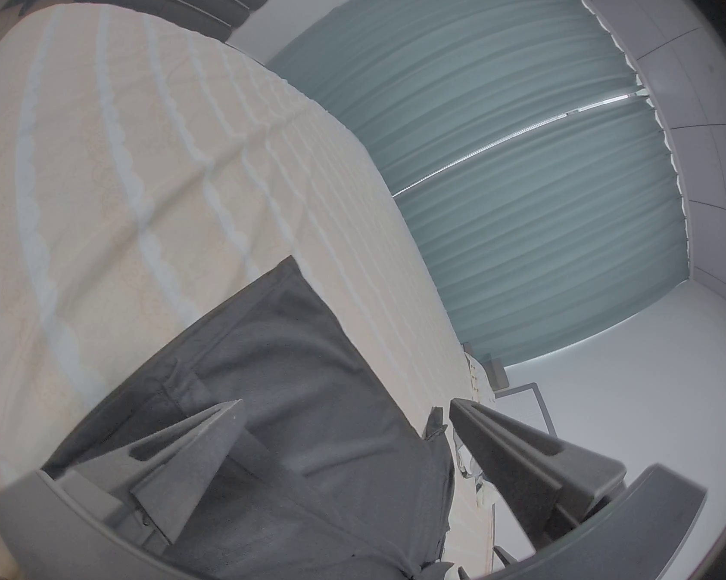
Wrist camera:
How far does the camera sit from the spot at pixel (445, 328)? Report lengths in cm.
Close to 110.0 cm.

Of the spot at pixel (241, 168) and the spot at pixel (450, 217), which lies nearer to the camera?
The spot at pixel (241, 168) is nearer.

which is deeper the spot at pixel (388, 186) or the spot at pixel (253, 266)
The spot at pixel (388, 186), I'd say.

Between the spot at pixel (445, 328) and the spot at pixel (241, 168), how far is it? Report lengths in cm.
Somewhere around 109.8 cm.

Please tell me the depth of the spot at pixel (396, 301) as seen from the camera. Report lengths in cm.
Depth: 51.9 cm.

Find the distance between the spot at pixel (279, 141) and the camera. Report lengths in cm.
That's 31.5 cm.

